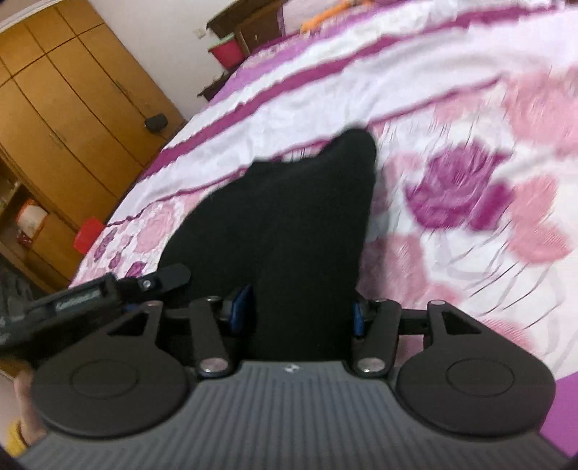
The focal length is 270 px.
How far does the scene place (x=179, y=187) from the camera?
0.490 m

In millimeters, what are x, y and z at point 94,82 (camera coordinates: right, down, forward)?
(-1766, -1255, 1655)

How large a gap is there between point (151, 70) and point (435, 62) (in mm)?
2847

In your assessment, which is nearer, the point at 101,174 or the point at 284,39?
the point at 284,39

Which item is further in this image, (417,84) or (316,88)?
(316,88)

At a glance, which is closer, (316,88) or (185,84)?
(316,88)

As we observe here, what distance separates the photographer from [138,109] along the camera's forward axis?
2.079 metres

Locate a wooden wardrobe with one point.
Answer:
(72, 119)

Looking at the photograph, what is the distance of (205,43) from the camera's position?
6.188 ft

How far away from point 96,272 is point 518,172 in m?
0.730

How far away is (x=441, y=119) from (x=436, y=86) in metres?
0.065

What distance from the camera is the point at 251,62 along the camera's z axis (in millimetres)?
1386

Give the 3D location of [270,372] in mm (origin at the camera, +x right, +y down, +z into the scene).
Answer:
(-5, 34, 55)

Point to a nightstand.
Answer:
[215,86]

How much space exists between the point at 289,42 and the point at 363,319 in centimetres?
153.6

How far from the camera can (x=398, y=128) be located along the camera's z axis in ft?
0.816

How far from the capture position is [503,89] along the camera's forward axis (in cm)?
17.9

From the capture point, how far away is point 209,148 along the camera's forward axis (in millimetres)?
502

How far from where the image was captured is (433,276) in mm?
144
